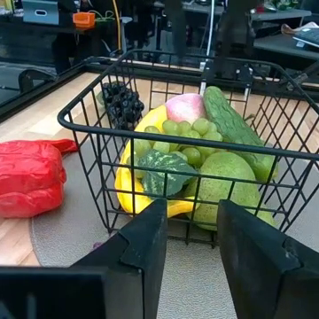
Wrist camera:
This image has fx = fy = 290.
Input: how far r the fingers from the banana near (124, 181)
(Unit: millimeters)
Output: approx 189 mm
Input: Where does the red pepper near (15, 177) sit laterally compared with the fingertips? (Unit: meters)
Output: 0.157 m to the left, roughly.
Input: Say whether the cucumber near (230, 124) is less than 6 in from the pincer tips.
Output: no
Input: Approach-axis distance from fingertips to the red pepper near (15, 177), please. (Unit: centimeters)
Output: The red pepper near (15, 177): 15.7 cm.
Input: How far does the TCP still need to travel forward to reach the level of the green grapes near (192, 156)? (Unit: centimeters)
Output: About 18.6 cm.
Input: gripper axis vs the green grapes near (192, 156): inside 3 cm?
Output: no
